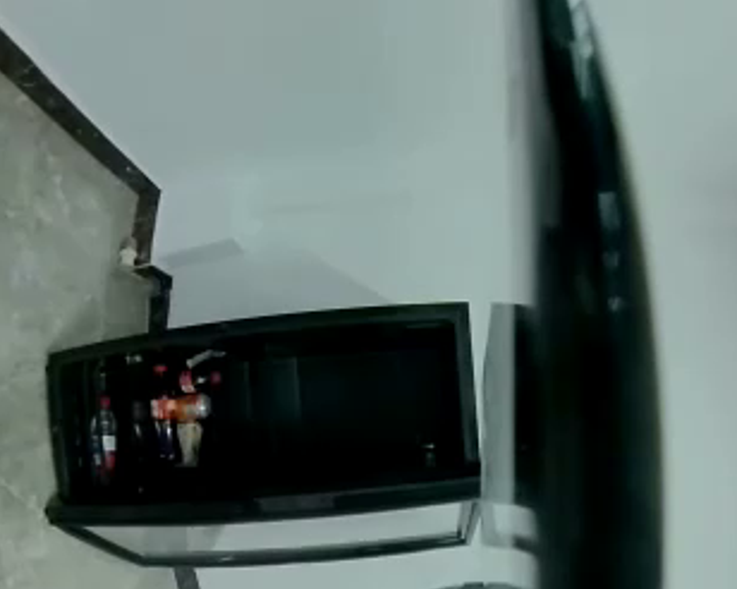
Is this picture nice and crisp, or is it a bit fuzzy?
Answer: It's fairly fuzzy, with soft detail and very dark shadows in places.
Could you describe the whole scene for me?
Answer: The view is turned on its side, showing a dark cabinet standing open against a pale wall, with a group of bottles toward one end and the rest mostly dark and empty. A grey, stone-like floor with a dark skirting runs along the left. A large, blurry dark object fills much of the right side.
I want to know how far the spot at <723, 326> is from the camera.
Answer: The spot at <723, 326> sits about 38 inches away.
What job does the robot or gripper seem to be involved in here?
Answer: Possibly handling bottled drinks
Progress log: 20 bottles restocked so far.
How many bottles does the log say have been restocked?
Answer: The log says 20 bottles have been restocked so far.
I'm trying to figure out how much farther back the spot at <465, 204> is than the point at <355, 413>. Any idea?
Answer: By about 8 inches.
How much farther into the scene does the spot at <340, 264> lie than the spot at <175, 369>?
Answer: It's 10 inches farther away.
